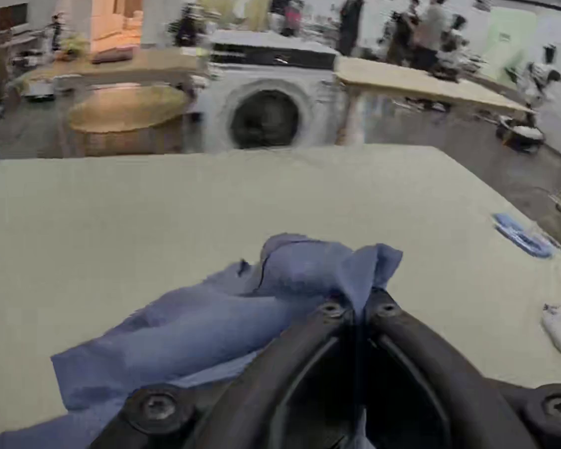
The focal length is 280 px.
Which of the point at <476, 253> and the point at <278, 136> is the camera farther from?
(A) the point at <278, 136>
(B) the point at <476, 253>
Answer: (A)
Tell me the distance between the camera and the point at <297, 89>.
(A) 21.1 inches
(B) 45.4 inches
(C) 9.8 inches
(D) 97.7 inches
Answer: (B)
How much distance separates the camera from the point at <491, 327>?
(A) 44.3 inches
(B) 15.7 inches
(C) 74.4 inches
(D) 26.4 inches
Answer: (B)
Need depth of the point at <386, 90> from the camera.
(A) 79.7 inches
(B) 46.7 inches
Answer: (B)
distance camera the point at <114, 235>
(A) 68.6 inches
(B) 123.6 inches
(C) 21.1 inches
(D) 38.1 inches
Answer: (C)
Is the point at <318, 238> at less than 10 inches from the camera?
(A) No
(B) Yes
Answer: (A)
